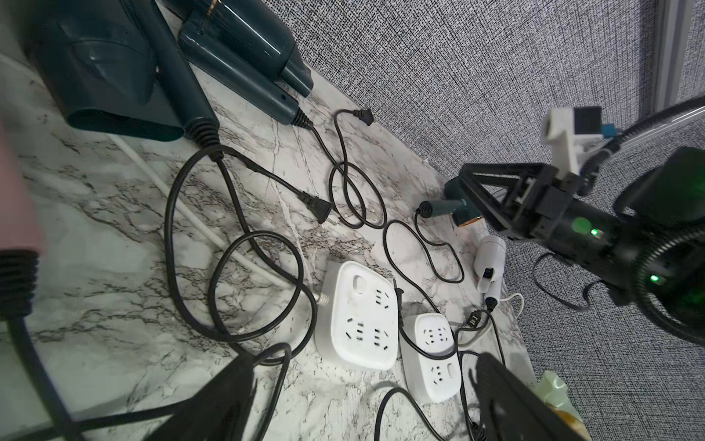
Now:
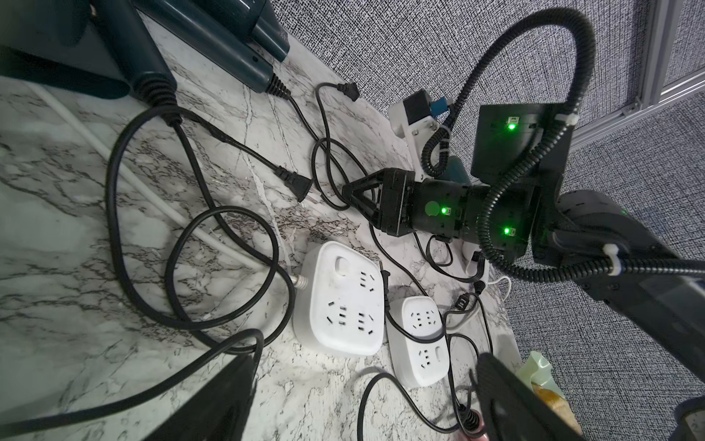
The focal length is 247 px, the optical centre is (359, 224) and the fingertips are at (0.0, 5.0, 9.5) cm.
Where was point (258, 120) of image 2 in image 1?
[284, 149]
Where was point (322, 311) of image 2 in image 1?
[342, 326]
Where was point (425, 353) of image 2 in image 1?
[437, 370]
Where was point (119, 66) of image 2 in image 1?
[176, 114]
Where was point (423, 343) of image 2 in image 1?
[435, 359]
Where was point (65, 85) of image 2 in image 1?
[135, 133]
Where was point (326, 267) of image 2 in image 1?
[345, 286]
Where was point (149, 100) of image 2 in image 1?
[198, 140]
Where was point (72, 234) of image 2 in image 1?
[137, 258]
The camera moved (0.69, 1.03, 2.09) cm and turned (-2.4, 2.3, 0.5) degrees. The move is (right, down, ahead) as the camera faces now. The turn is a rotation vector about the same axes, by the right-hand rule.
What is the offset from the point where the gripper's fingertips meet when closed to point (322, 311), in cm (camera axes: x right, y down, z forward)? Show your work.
Match in image 1: (342, 326)
Lens distortion: small
With the camera's turn undone = (342, 326) rotated by (2.4, -2.3, -0.5) degrees = (333, 315)
Shift in x = 333 - 322 = 11 px
Pixels from centre = 333 - 359 = -26 px
Depth = (focal length * move right - pixels from centre * move ahead) / shift = (247 * 0.69 - (-26) * 2.09) / 11 = (170.43 - (-54.34)) / 11 = 224.77 / 11 = 20.4 cm
Right of the camera ≈ -3.1 cm
Down from the camera ≈ 6.7 cm
From the fingertips = (right, down, depth) - fingertips = (-3.1, 6.7, 20.4) - (0.0, 5.0, 9.5) = (-3.1, 1.7, 10.9) cm
Between the fingers? no
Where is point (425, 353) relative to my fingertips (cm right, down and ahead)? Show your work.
Match in image 1: (437, 370)
Lens distortion: small
With the camera's turn undone = (437, 370) rotated by (2.4, -2.3, -0.5) degrees = (426, 354)
Shift in x = 426 - 425 = 1 px, too small to triangulate
Depth ≈ 29.9 cm
Right of the camera ≈ 7.9 cm
Down from the camera ≈ 14.6 cm
From the fingertips = (right, down, depth) - fingertips = (7.9, 14.6, 29.9) - (0.0, 5.0, 9.5) = (7.9, 9.6, 20.4) cm
Between the fingers? no
